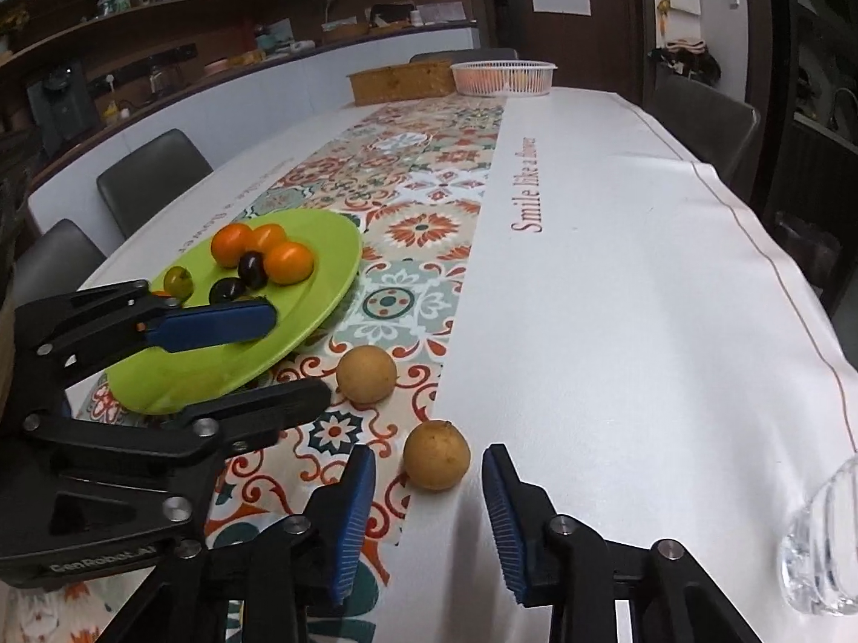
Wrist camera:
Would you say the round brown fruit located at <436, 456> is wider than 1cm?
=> Yes.
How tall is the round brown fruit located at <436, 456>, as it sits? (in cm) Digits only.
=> 2.4
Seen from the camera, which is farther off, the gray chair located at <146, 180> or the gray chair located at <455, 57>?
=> gray chair located at <455, 57>
